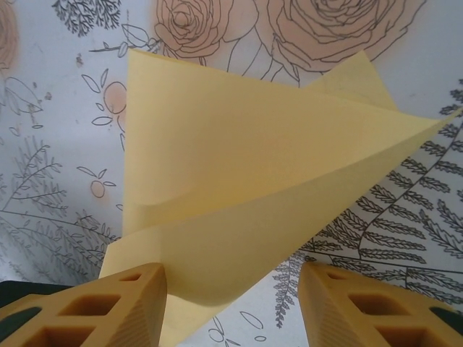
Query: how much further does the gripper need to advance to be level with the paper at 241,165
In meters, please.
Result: 0.007
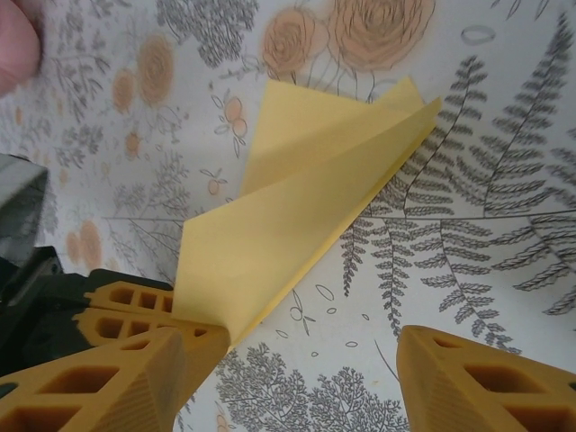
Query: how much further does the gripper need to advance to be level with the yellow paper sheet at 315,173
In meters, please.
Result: 0.053
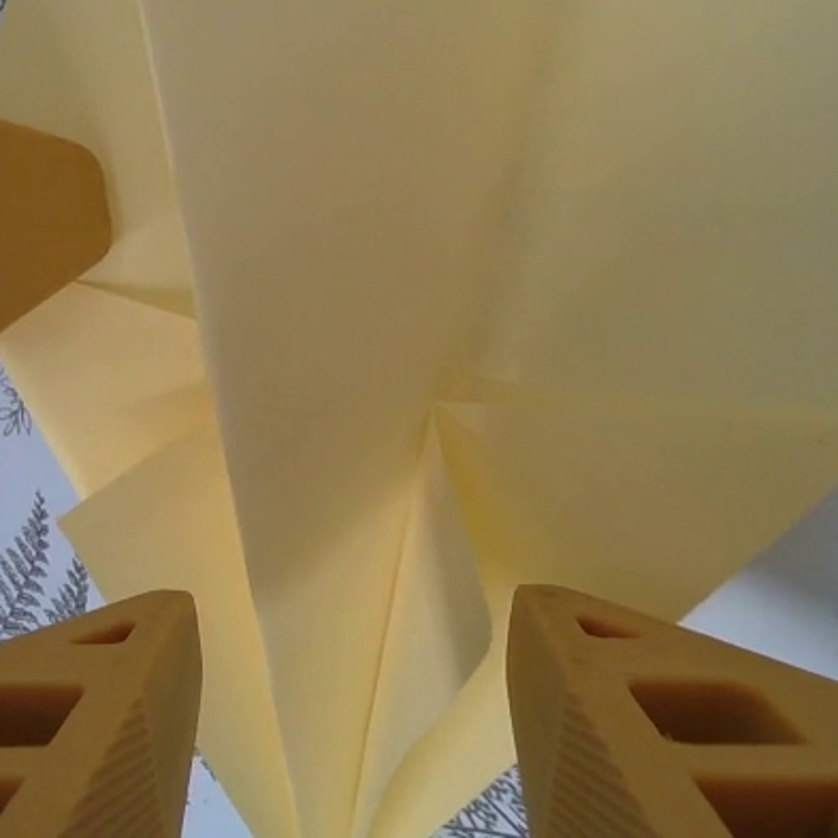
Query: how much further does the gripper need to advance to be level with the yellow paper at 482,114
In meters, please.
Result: 0.040
